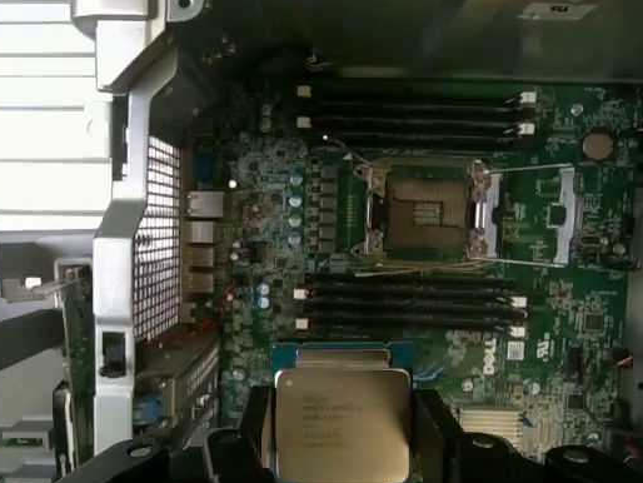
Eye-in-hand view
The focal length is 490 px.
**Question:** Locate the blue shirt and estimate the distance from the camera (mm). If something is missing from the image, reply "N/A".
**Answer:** N/A

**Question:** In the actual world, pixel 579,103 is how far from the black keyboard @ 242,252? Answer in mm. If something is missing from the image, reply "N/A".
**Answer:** N/A

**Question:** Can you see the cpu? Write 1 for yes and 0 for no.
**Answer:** 1

